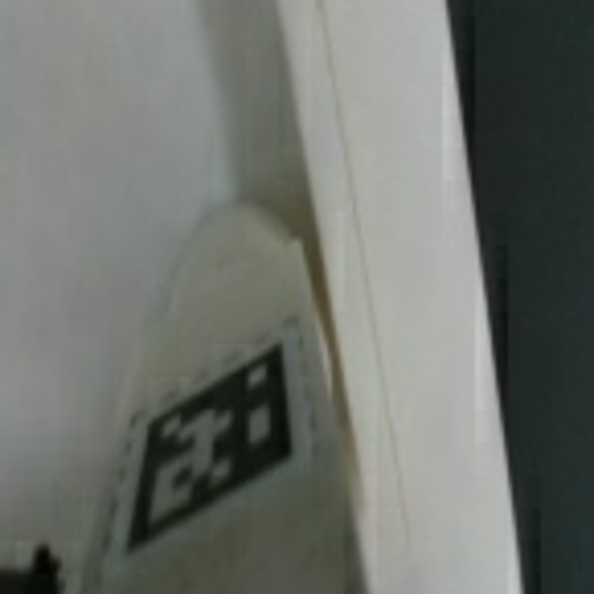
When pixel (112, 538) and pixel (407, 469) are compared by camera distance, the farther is pixel (407, 469).
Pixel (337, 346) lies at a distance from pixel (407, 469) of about 2.0cm.
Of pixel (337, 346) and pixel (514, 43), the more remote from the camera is pixel (514, 43).
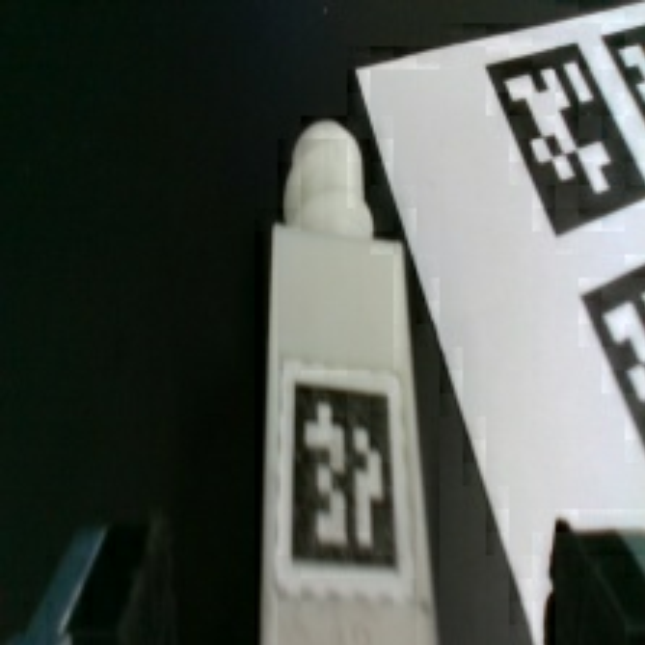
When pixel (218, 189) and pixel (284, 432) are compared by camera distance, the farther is pixel (218, 189).
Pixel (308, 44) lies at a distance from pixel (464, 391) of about 9.0cm.
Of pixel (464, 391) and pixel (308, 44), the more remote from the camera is pixel (308, 44).
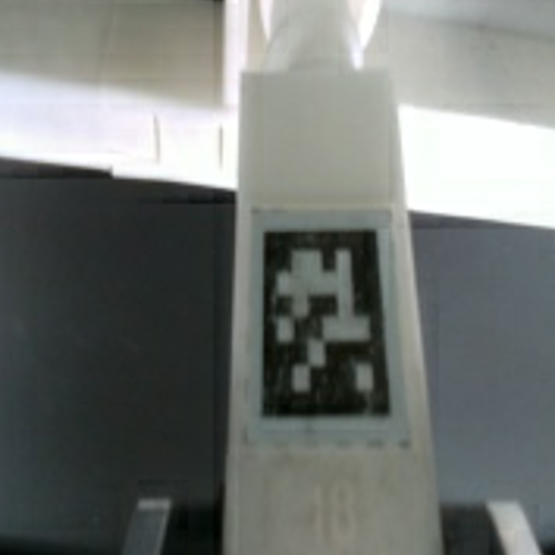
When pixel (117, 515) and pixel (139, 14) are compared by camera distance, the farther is pixel (117, 515).
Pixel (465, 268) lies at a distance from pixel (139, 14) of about 16.0cm.
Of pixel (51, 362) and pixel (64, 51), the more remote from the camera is pixel (51, 362).
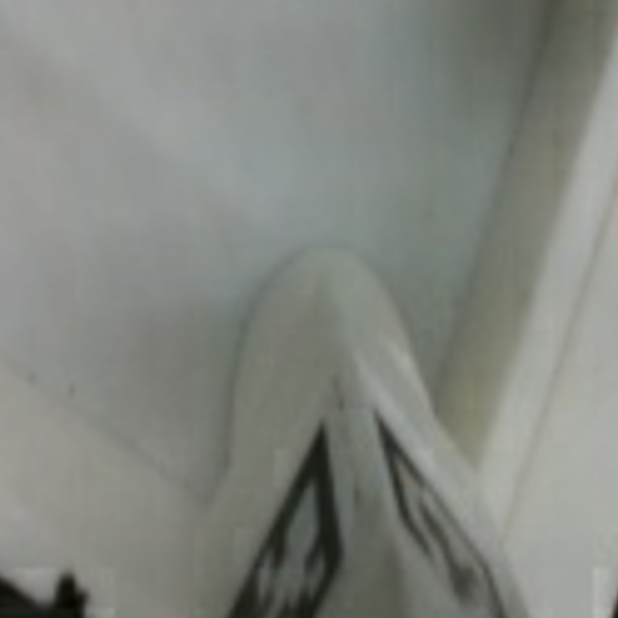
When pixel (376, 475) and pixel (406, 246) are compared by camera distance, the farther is pixel (406, 246).
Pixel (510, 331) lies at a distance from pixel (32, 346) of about 8.2cm.
